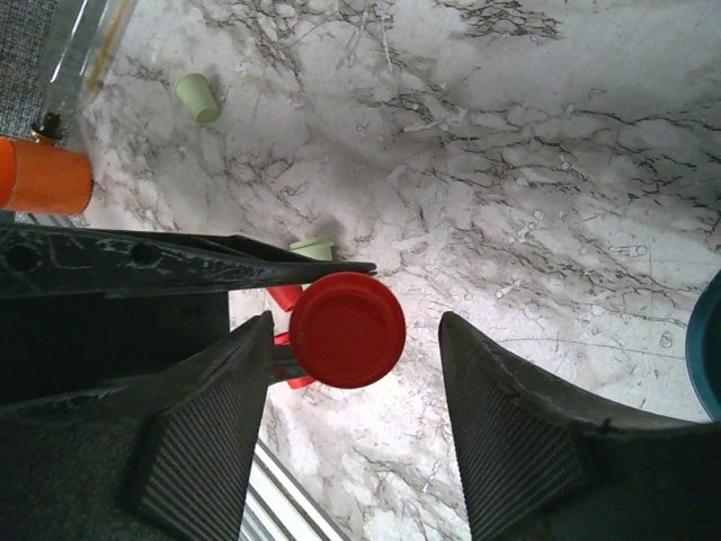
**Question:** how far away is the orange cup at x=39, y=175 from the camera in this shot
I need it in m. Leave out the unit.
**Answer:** 0.499

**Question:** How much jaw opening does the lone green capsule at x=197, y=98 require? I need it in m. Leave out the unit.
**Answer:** 0.029

